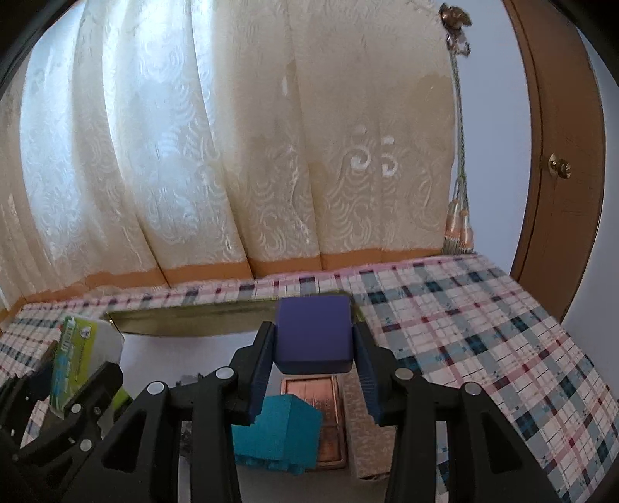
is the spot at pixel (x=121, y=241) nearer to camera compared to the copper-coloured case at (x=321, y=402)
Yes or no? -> No
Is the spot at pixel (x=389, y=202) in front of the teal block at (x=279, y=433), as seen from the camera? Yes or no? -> No
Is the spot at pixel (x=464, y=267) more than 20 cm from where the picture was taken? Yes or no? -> Yes
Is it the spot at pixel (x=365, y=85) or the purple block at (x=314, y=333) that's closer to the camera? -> The purple block at (x=314, y=333)
